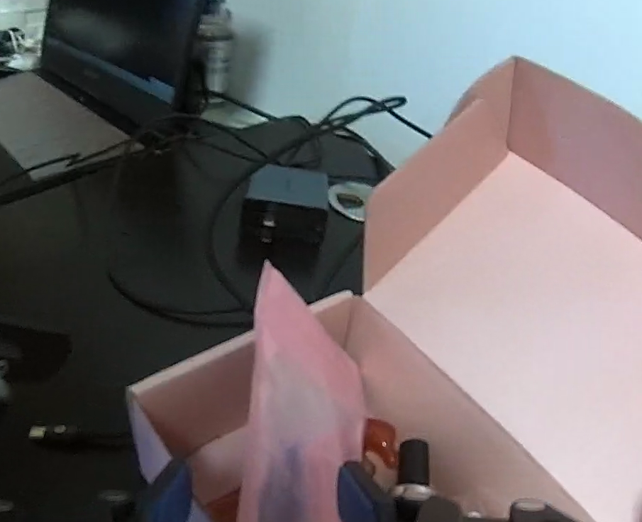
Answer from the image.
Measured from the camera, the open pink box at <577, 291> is 0.210 m away.
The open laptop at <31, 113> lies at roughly 0.507 m from the camera.
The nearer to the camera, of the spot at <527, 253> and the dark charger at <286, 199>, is the spot at <527, 253>.
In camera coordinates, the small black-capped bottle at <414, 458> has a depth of 0.216 m.
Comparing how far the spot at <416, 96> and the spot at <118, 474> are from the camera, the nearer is the spot at <118, 474>.
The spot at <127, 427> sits 0.225 m from the camera.
